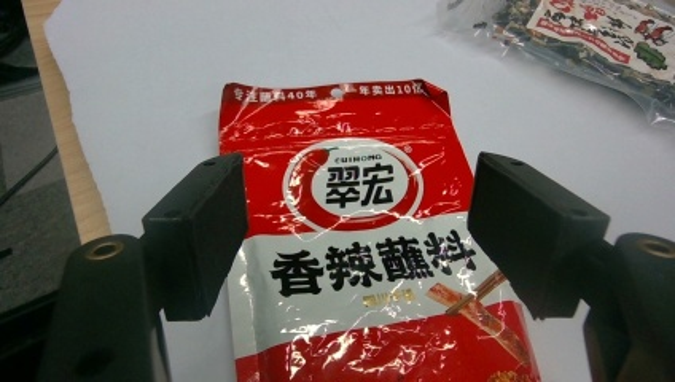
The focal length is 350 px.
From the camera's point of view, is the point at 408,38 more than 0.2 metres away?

yep

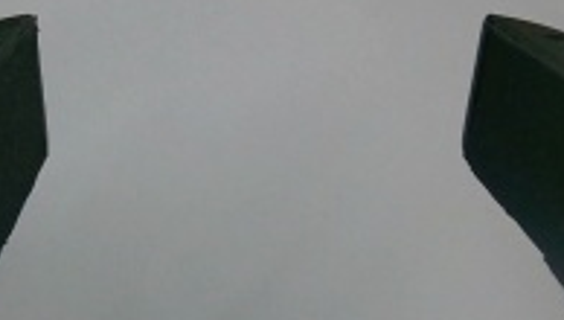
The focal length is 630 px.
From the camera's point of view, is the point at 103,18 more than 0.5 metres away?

nope

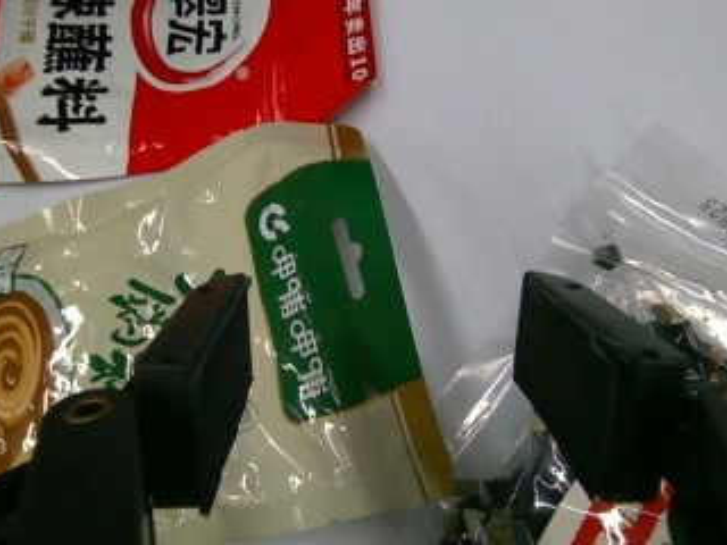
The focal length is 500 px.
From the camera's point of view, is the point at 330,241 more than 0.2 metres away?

nope

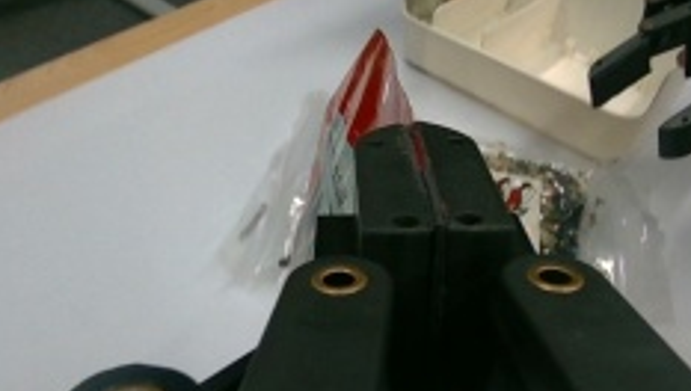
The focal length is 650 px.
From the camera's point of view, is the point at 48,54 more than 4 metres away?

nope

